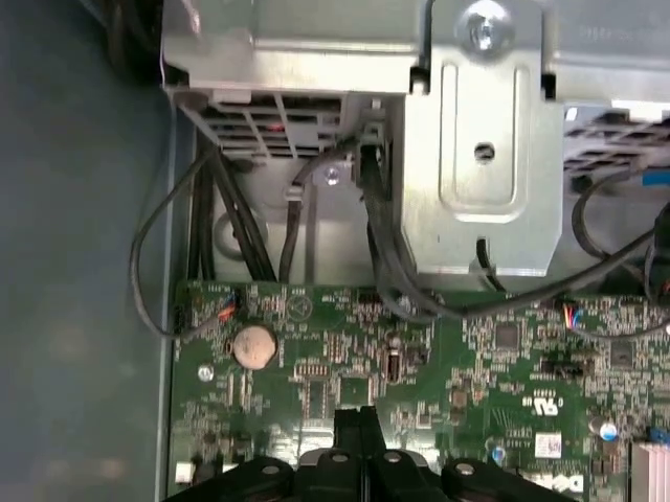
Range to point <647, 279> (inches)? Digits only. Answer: 7.8
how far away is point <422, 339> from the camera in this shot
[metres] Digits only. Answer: 0.202
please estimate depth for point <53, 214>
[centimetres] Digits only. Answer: 11.5
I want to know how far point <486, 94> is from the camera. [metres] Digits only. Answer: 0.122
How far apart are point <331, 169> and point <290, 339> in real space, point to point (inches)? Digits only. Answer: 3.4
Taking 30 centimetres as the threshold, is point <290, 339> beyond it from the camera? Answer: No
